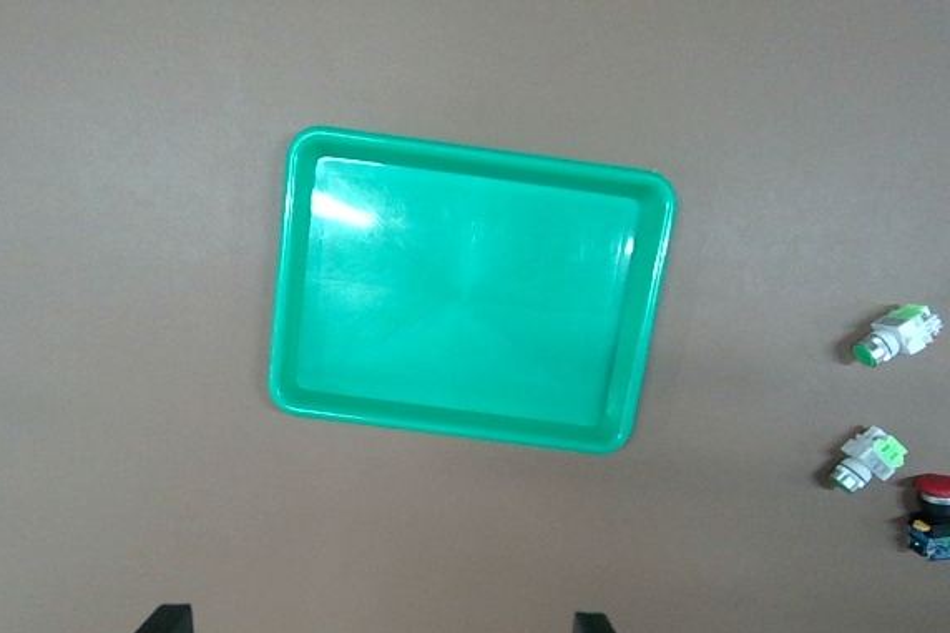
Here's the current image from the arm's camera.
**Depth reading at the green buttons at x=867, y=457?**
about 23.6 inches

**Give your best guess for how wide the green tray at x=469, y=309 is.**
about 13.3 inches

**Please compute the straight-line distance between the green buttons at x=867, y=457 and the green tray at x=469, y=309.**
about 15.7 inches

